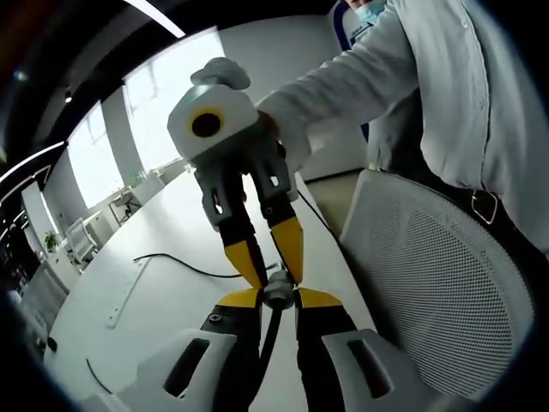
Input: Let me know the depth of the gland seen at [278, 288].
Output: 10.8 centimeters.
Input: Please tell me the depth of point [175, 130] as seen from the camera.
Output: 11.1 centimeters.
Input: Give an estimate of the distance between the gland seen at [278, 288] and point [205, 268].
Output: 35.2 centimeters.
Input: Can you tell how much farther the camera is from point [171, 94] than from point [205, 268]?
Output: 148.1 centimeters.
